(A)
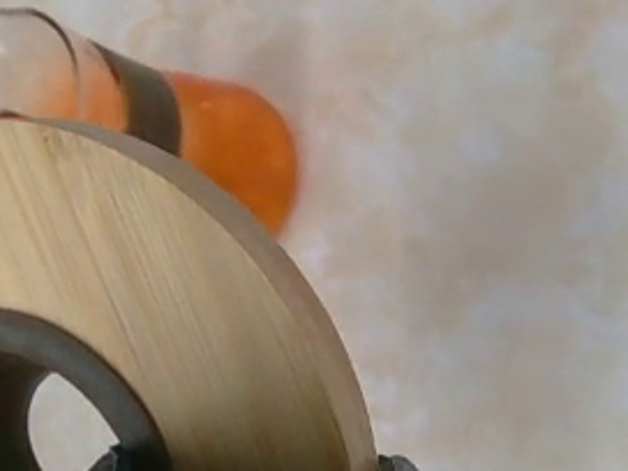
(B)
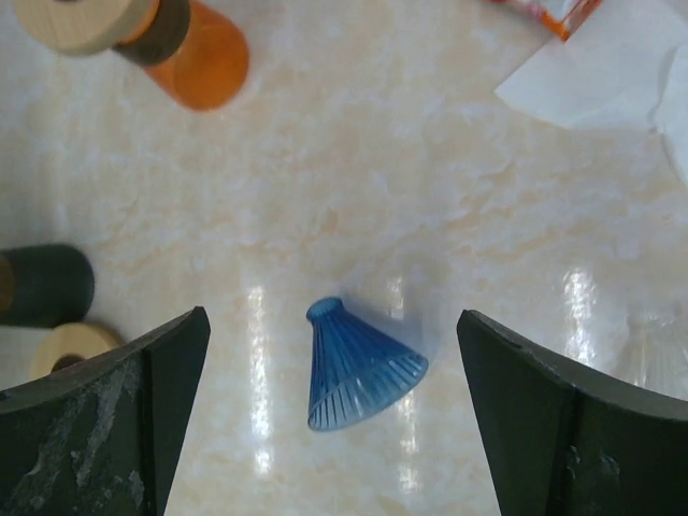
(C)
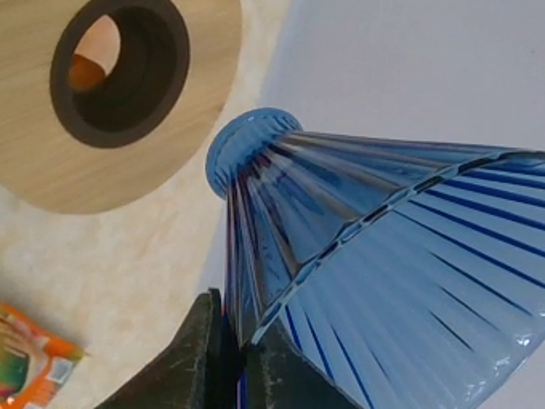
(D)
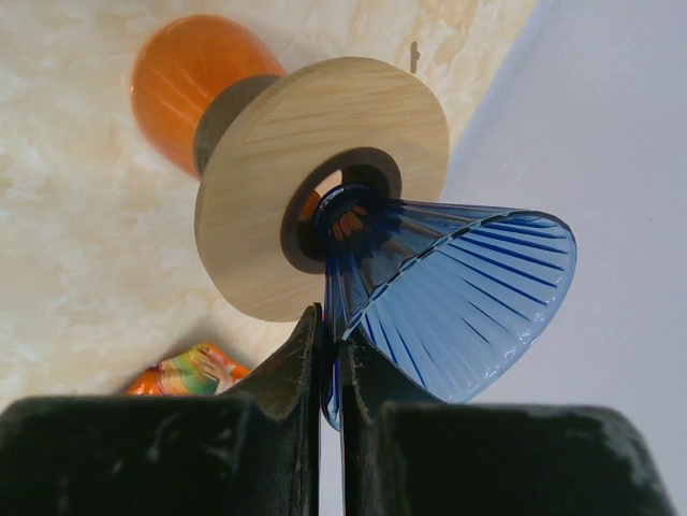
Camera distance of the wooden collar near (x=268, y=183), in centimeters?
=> 14.6cm
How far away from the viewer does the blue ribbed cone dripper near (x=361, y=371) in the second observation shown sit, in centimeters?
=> 29.1cm
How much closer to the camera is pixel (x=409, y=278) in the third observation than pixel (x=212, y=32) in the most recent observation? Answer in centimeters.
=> 5.4cm
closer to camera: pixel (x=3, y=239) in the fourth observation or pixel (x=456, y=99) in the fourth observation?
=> pixel (x=3, y=239) in the fourth observation
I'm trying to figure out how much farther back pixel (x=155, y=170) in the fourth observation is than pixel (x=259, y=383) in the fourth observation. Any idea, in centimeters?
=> 18.4cm
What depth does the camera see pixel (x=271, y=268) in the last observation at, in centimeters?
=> 17.1cm
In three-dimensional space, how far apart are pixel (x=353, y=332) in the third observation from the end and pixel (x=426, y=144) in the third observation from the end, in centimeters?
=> 15.9cm
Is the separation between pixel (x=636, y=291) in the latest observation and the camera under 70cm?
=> yes
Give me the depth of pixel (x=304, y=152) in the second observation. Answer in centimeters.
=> 36.7cm
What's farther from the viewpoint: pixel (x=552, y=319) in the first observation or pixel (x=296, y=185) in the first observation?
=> pixel (x=296, y=185) in the first observation
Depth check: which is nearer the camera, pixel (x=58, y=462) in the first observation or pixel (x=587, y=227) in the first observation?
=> pixel (x=587, y=227) in the first observation
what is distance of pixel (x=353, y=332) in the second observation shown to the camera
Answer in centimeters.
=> 30.3cm
